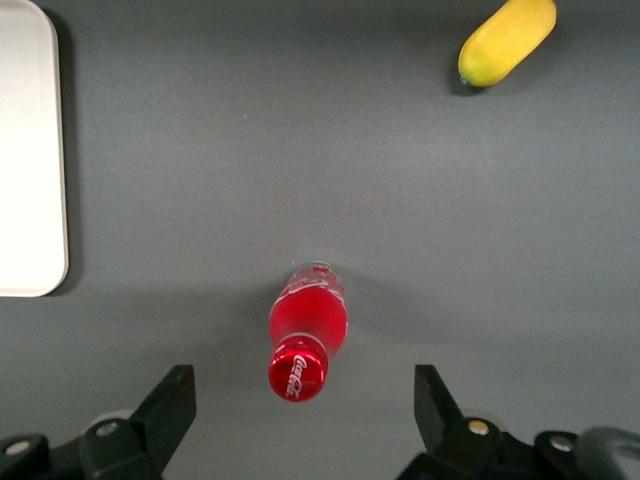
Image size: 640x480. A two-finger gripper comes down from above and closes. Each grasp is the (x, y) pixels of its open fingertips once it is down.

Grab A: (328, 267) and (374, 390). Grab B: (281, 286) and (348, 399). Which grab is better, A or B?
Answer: B

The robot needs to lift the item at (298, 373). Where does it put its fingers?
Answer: [[257, 329], [350, 347]]

